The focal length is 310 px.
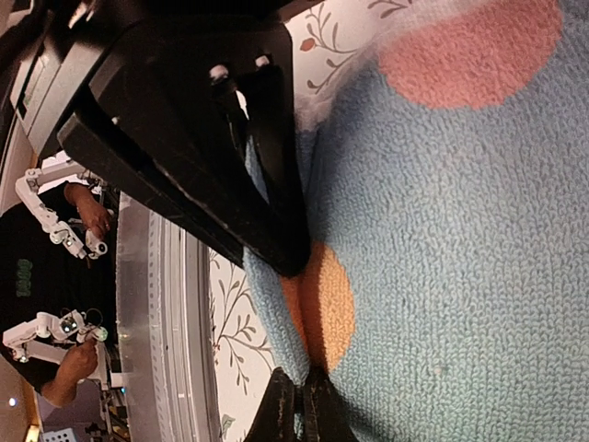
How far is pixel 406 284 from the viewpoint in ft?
0.224

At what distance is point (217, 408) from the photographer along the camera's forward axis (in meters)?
0.165

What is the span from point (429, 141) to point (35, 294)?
108.3 cm

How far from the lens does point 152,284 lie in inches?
11.61

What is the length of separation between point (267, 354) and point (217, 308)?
0.177 ft

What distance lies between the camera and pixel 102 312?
81.1cm

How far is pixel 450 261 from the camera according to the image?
6.0 centimetres

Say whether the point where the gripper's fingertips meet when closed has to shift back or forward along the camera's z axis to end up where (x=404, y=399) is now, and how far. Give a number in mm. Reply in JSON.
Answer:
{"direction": "back", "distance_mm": 31}

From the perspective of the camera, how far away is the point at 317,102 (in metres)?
0.104

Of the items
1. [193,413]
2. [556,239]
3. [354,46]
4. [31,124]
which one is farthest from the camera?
[193,413]

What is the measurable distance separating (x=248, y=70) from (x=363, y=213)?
4.9 centimetres

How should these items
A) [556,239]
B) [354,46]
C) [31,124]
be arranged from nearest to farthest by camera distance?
1. [556,239]
2. [31,124]
3. [354,46]

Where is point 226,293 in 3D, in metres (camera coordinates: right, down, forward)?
(-0.037, 0.040, 0.162)

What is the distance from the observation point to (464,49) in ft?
0.200

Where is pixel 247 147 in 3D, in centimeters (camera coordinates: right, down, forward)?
(-1.6, -2.3, 10.1)

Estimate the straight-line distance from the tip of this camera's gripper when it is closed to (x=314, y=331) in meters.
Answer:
0.020

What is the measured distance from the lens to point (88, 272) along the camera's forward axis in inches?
31.93

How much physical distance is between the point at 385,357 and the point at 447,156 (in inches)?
1.96

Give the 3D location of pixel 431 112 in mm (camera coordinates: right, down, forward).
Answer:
(32, -25, 66)

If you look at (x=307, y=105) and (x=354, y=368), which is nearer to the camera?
(x=354, y=368)

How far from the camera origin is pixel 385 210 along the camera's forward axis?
0.075 m

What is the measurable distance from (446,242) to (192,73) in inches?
2.43

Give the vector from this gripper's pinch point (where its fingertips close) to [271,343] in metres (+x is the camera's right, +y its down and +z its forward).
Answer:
(-0.008, -0.015, -0.006)

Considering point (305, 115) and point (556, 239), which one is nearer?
point (556, 239)

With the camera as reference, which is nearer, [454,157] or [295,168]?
[454,157]

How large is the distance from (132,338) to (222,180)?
1.491ft

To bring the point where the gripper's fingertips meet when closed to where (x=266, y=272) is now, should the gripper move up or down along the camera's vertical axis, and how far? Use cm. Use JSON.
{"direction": "up", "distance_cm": 3.7}
